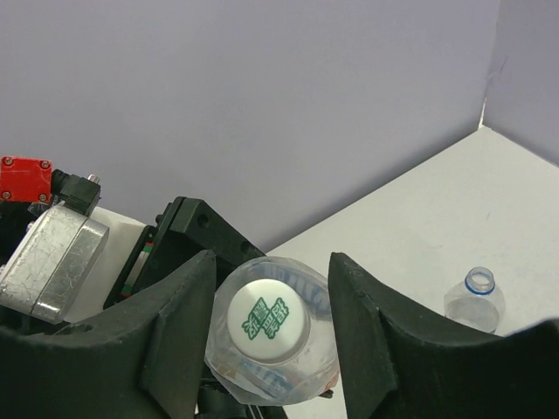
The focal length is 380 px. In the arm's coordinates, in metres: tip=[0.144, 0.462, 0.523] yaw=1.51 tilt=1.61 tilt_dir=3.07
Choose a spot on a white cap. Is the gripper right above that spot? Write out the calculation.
White cap: pixel (263, 320)
Where the gripper would land: (278, 272)
Error right in the image ≈ -0.006 m
Error up in the image ≈ -0.021 m
Image right, in the arm's axes = (cos(yaw), sin(yaw)) = (cos(1.51), sin(1.51)) = (0.061, 0.998)
Image up, in the arm's axes = (-sin(yaw), cos(yaw)) = (-0.998, 0.061)
Move = error right * image right + error up * image up = -0.006 * (0.061, 0.998) + (-0.021) * (-0.998, 0.061) = (0.021, -0.007) m
Target = tip + move = (0.144, 0.462) + (0.021, -0.007) = (0.165, 0.455) m
Distance to move = sqrt(0.021^2 + (-0.007)^2) = 0.022 m
Lined up (within 0.02 m)? 0.022 >= 0.02, so no
